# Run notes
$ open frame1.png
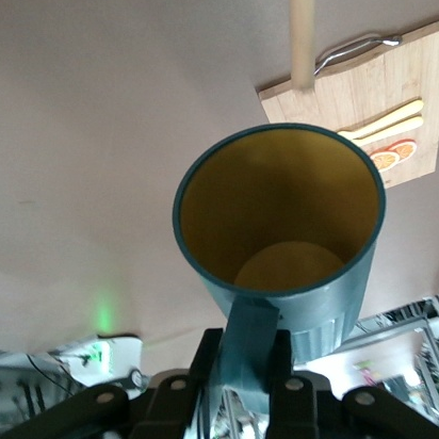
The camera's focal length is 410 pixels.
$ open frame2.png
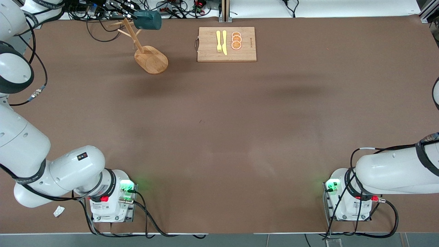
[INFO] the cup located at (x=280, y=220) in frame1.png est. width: 85mm
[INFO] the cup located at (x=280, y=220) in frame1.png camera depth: 231mm
